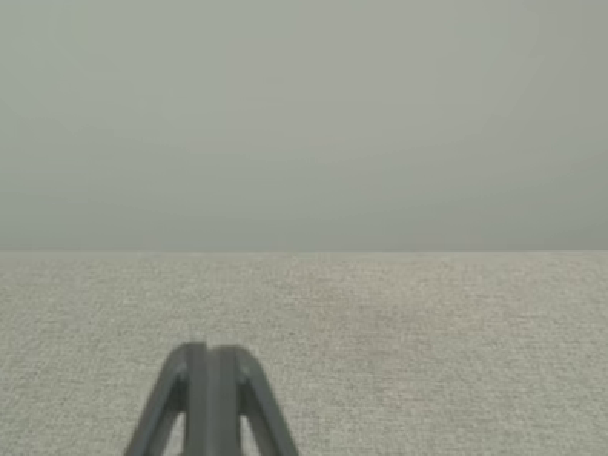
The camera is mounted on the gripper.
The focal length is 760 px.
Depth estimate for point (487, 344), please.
0.38 m

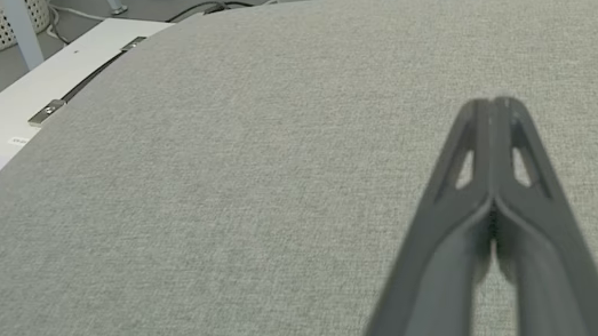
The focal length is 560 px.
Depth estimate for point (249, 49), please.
0.45 m

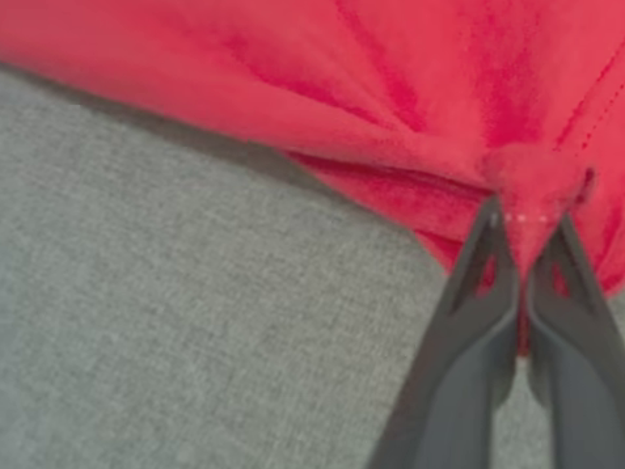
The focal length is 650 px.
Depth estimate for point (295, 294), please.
0.16 m

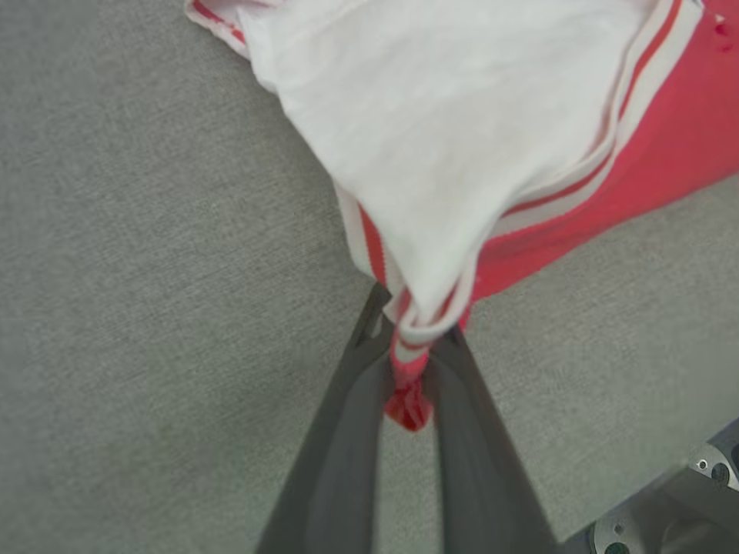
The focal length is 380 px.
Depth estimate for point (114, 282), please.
0.14 m

